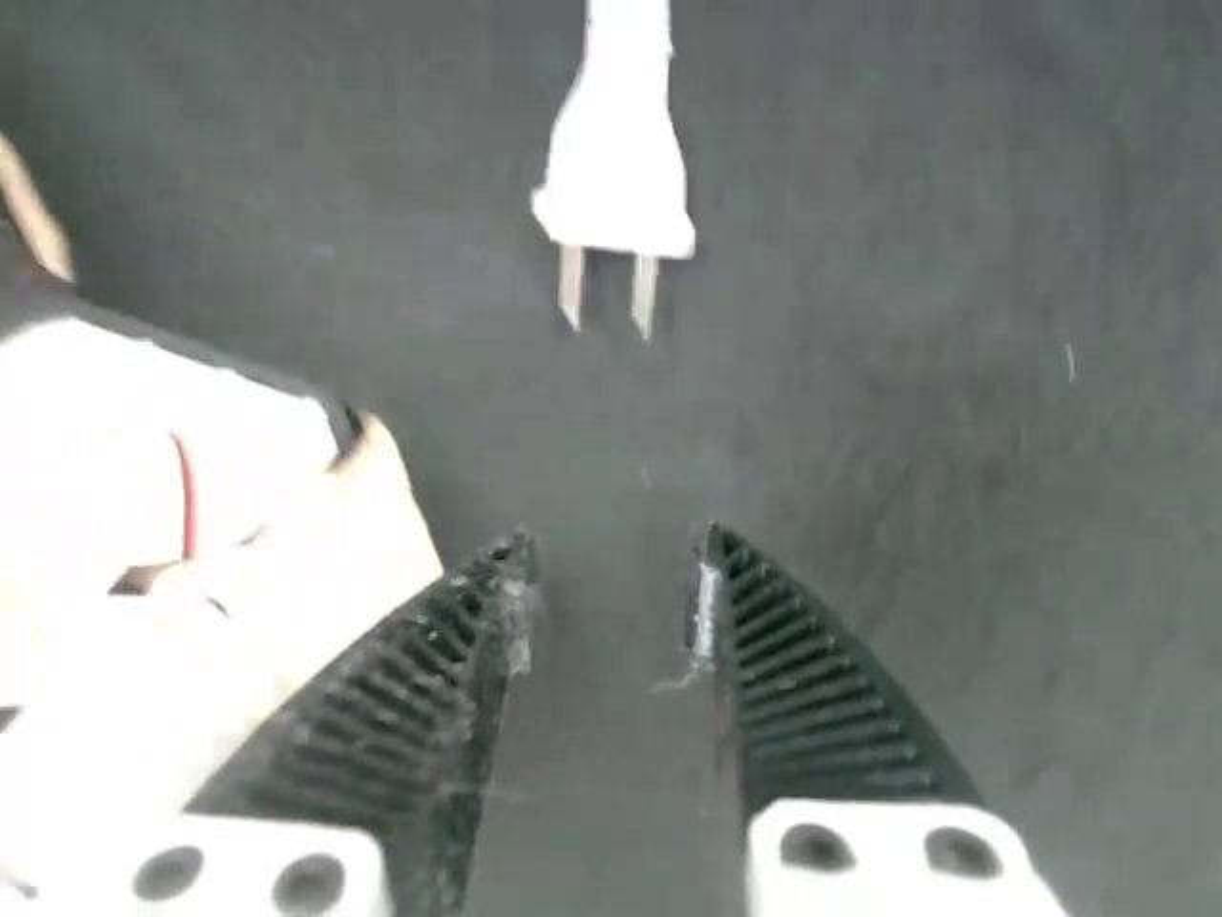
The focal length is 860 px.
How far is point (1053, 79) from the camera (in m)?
0.140
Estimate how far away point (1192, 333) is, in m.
0.160
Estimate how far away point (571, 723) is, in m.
0.204
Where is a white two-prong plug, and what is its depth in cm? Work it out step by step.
Pixel: (615, 182)
Edges: (545, 179), (683, 163)
Size in the image = √((683 - 545)² + (179 - 163)²) = 139 px
Actual size ≈ 2.3 cm
Depth = focal length × actual size / size in the image = 860 × 2.3 / 139 = 14.2 cm
